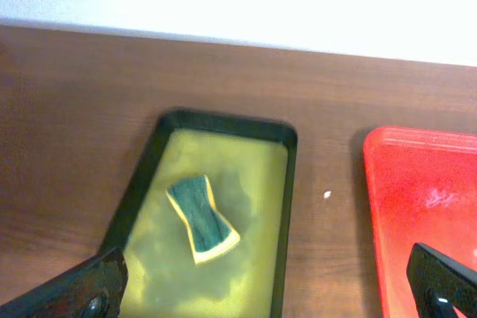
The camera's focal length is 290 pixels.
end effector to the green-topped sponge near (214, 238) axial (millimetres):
166
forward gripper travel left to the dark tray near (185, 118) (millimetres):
321
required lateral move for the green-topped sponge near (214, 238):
left
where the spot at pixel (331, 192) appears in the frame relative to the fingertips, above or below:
above
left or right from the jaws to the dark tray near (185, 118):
left
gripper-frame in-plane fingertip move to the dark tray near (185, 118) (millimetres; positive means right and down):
-120, 56
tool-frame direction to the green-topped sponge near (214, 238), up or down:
down
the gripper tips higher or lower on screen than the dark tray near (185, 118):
lower
